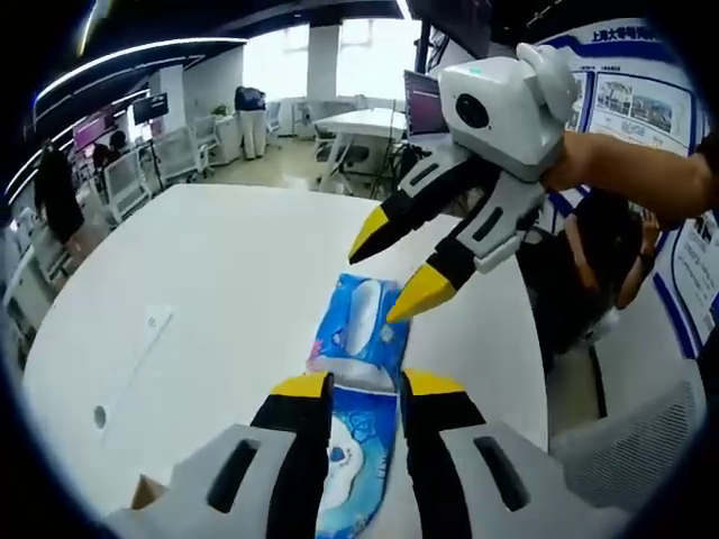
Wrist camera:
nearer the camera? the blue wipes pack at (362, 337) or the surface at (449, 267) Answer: the surface at (449, 267)
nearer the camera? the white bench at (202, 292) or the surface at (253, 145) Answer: the white bench at (202, 292)
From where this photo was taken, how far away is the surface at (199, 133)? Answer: 236.3 centimeters.
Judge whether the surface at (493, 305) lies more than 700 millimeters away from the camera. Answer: no
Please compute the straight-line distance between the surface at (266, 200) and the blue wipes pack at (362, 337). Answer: Roughly 47.5 centimeters.
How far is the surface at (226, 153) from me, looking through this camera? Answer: It's about 291.7 centimeters away.
